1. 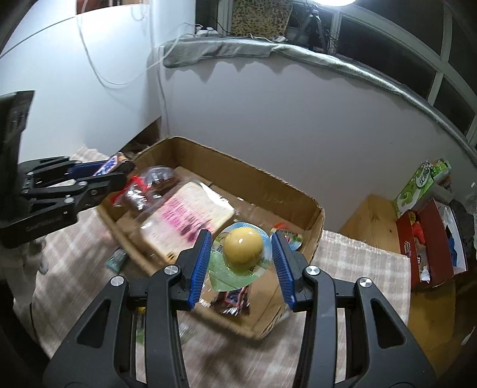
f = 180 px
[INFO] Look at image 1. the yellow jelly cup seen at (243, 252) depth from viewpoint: 10.1 cm
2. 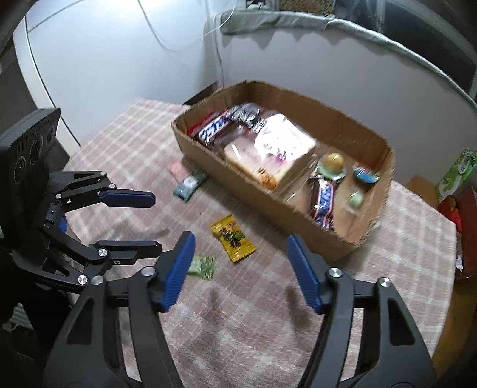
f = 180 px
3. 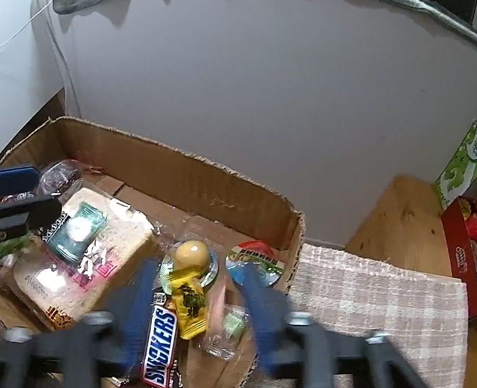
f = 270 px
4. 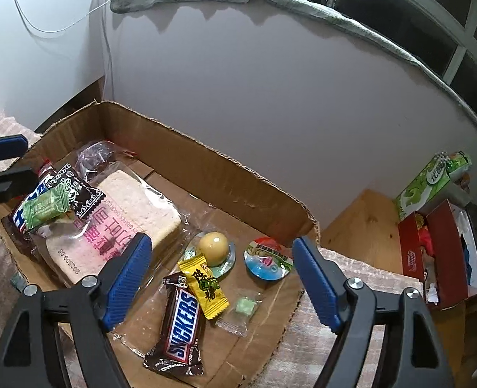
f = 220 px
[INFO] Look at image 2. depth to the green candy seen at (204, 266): 17.5 cm
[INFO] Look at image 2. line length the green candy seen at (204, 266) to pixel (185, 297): 4.0 cm
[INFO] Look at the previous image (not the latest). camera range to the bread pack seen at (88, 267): 16.2 cm
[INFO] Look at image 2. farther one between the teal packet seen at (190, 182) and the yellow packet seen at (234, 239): The teal packet
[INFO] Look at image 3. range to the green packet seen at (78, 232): 17.1 cm
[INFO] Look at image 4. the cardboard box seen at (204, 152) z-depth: 18.5 cm
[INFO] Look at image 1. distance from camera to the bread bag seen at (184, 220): 20.4 cm
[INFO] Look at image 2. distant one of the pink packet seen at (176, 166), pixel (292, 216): The pink packet seen at (176, 166)
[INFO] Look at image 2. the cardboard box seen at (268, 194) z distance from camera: 14.7 cm
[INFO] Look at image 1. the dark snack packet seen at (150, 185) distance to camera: 22.6 cm
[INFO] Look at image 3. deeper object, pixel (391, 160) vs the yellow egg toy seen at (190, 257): Pixel (391, 160)
